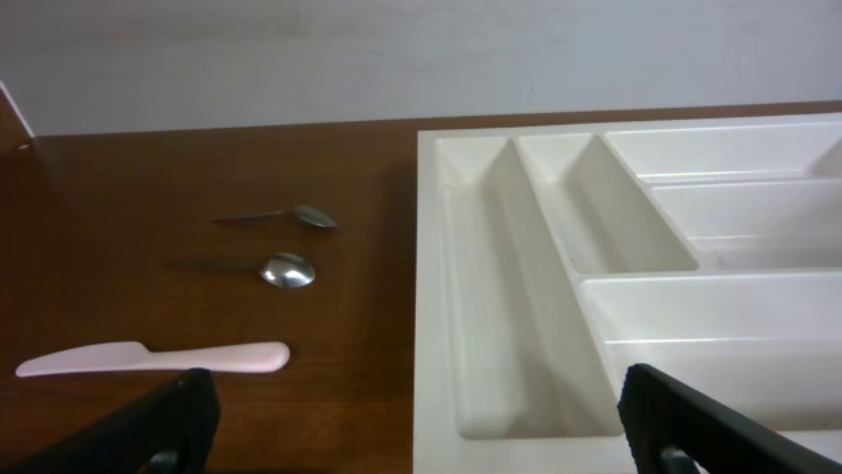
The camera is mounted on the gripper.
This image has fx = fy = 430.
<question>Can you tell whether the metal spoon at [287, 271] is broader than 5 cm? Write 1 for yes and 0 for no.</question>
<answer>0</answer>
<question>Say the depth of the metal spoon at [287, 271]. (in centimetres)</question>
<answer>Depth: 32.7 cm.</answer>
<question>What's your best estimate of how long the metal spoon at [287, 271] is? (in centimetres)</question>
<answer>I'd say 4.0 cm.</answer>
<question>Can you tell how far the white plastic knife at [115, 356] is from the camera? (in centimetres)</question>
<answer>Close to 27.9 cm.</answer>
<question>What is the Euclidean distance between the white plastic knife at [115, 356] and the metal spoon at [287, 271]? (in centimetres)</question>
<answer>approx 12.2 cm</answer>
